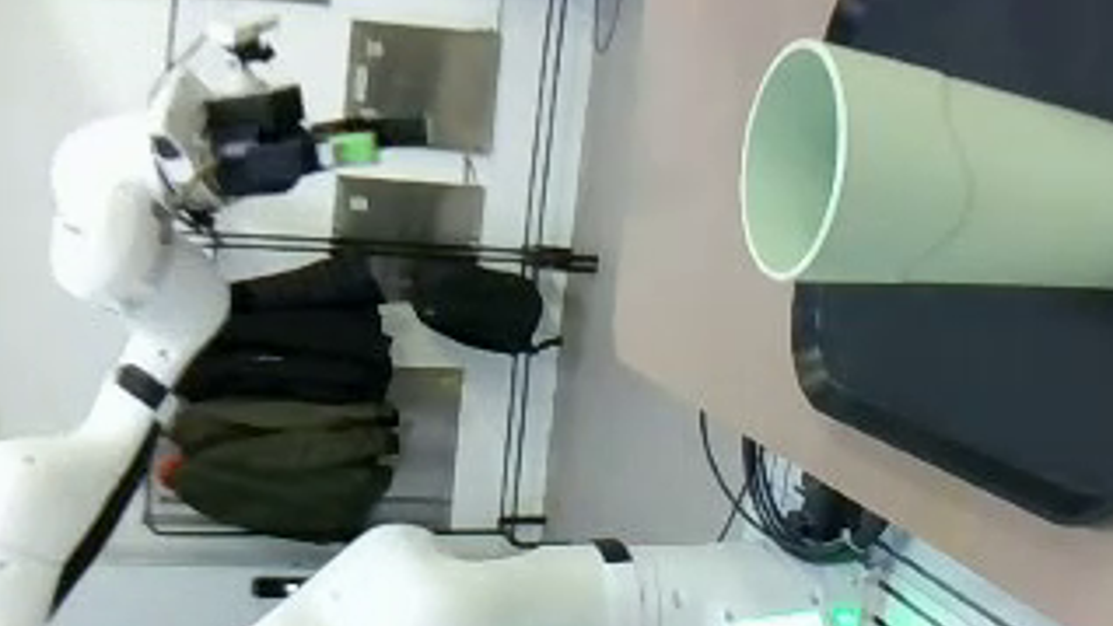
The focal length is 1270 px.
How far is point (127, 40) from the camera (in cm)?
394.1
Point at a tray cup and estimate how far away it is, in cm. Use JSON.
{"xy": [950, 180], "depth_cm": 42.4}
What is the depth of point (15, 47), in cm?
386.1
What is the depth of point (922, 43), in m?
0.653
